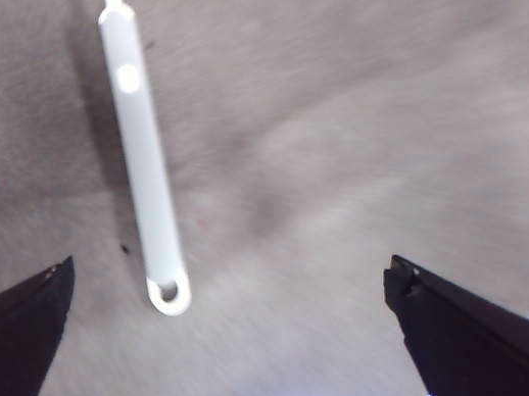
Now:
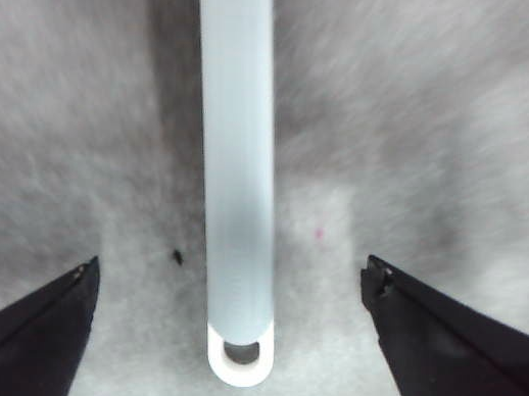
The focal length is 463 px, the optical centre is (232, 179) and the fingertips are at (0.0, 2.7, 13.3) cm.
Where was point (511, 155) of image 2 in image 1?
[288, 165]
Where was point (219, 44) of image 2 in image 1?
[131, 128]
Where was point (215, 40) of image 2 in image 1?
[129, 126]
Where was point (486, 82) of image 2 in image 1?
[266, 132]
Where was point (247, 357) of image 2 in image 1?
[173, 295]
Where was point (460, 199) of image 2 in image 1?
[268, 190]
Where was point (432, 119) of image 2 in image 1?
[245, 153]
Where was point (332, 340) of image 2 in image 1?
[220, 280]
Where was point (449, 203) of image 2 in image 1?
[263, 193]
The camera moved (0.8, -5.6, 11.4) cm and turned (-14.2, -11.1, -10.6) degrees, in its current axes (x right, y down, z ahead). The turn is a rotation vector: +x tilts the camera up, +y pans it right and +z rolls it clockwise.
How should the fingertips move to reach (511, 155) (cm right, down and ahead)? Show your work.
In image 1: (288, 165)
Lens distortion: small
Corrected for the turn = (288, 165) rotated by (14.2, 11.1, 10.6) degrees = (399, 64)
Disparity in x = 399 − 511 = -112 px
Pixels from centre = 399 − 232 = 167 px
Depth = (focal length × move right − pixels from centre × move ahead) ÷ disparity = (463 × 0.8 − 167 × 11.4) ÷ (-112) = (370.4 − 1903.8) ÷ (-112) = -1533.4 ÷ (-112) = 13.7 cm
Right of the camera = (x − centre x) × depth ÷ focal length = (511 − 232) × 13.7 ÷ 463 = 8.3 cm
Down from the camera = (y − centre y) × depth ÷ focal length = (155 − 179) × 13.7 ÷ 463 = -0.7 cm
From the fingertips = (right, down, depth) − fingertips = (8.3, -0.7, 13.7) − (0.0, 2.7, 13.3) = (8.3, -3.4, 0.4) cm
Would the fingertips close on that exact spot? no
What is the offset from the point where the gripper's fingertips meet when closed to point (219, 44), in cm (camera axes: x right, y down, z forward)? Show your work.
In image 1: (131, 128)
Lens distortion: small
Corrected for the turn = (131, 128) rotated by (14.2, 11.1, 10.6) degrees = (241, -2)
Disparity in y = -2 − 44 = -46 px
Pixels from centre = -2 − 179 = -181 px
Depth = (focal length × move down − pixels from centre × move ahead) ÷ disparity = (463 × (-5.6) − (-181) × 11.4) ÷ (-46) = (-2592.8 − (-2063.4)) ÷ (-46) = -529.4 ÷ (-46) = 11.5 cm
Right of the camera = (x − centre x) × depth ÷ focal length = (219 − 232) × 11.5 ÷ 463 = -0.3 cm
Down from the camera = (y − centre y) × depth ÷ focal length = (44 − 179) × 11.5 ÷ 463 = -3.4 cm
From the fingertips = (right, down, depth) − fingertips = (-0.3, -3.4, 11.5) − (0.0, 2.7, 13.3) = (-0.3, -6.1, -1.8) cm
Would the fingertips close on that exact spot? no
